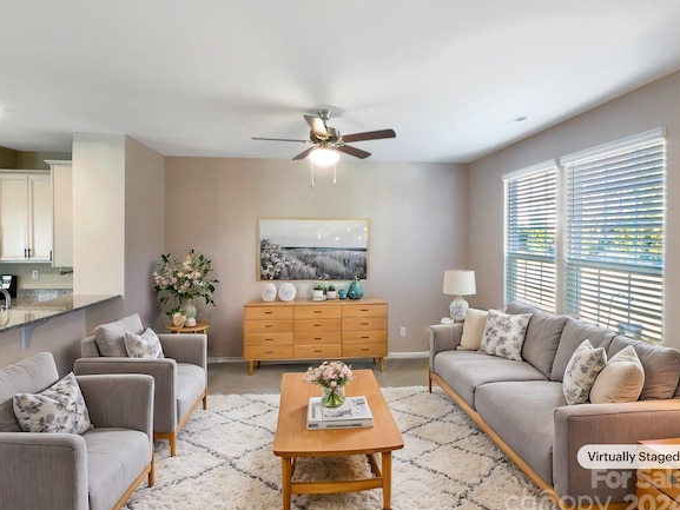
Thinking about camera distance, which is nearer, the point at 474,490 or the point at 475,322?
the point at 474,490

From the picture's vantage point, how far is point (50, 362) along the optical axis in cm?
238

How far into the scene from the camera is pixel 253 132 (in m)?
3.82

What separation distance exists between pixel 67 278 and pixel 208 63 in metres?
3.77

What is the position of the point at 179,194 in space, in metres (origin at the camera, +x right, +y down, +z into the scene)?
(-2.03, -0.76, 5.01)

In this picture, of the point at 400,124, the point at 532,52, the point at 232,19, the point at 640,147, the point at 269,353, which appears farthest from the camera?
the point at 269,353

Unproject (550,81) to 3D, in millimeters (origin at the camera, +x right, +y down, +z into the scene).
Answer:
(1391, -1143, 2639)

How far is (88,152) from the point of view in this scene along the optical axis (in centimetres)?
387

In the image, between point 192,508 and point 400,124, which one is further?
point 400,124

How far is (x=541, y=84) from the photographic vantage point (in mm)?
2678

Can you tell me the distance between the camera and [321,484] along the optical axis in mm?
2219

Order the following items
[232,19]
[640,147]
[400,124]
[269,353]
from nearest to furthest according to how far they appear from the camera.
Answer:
[232,19], [640,147], [400,124], [269,353]

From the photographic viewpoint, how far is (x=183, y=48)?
215 centimetres

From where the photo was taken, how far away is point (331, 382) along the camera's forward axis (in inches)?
101

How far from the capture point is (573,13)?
1845 millimetres

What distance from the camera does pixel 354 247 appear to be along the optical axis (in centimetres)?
525

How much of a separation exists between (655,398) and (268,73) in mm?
2973

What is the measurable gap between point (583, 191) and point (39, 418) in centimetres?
397

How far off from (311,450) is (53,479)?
1161mm

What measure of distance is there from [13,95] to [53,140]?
1489 millimetres

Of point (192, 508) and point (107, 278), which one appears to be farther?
point (107, 278)

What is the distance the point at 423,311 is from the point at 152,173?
381 cm

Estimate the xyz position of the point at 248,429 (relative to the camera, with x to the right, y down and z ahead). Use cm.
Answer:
(-74, 140, 320)
